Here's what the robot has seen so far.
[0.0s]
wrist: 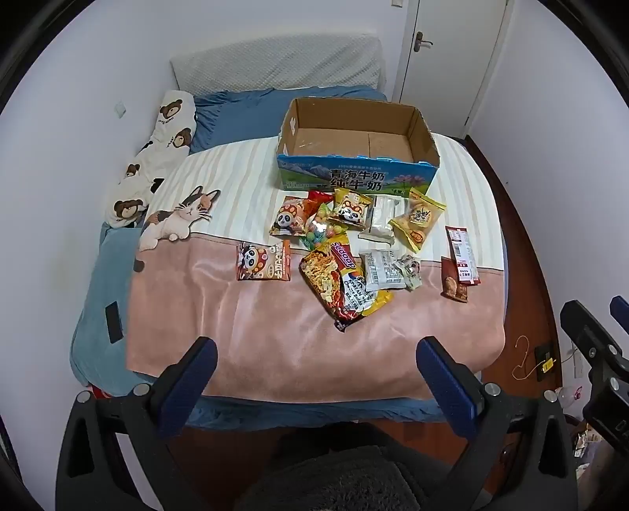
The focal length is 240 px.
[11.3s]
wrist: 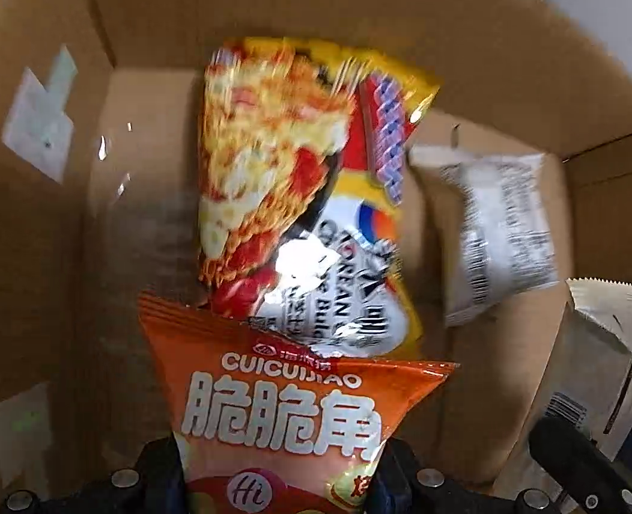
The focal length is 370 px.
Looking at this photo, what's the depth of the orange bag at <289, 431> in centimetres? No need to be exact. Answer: 8 cm
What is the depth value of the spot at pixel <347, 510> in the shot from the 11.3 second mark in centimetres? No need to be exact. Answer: 7 cm
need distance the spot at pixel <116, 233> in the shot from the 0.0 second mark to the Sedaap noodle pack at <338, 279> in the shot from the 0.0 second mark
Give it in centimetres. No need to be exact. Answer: 82 cm
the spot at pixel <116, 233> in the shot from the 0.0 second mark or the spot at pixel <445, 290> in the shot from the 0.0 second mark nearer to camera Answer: the spot at pixel <445, 290> in the shot from the 0.0 second mark
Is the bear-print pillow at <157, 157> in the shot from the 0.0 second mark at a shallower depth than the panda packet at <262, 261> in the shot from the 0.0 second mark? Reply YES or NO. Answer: NO
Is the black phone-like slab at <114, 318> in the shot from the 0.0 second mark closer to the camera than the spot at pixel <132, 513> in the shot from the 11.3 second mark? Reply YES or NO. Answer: NO
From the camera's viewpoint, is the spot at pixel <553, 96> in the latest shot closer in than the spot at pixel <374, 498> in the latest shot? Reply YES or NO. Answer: NO
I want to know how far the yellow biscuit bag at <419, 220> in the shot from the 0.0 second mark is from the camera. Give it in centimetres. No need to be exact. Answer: 43 cm
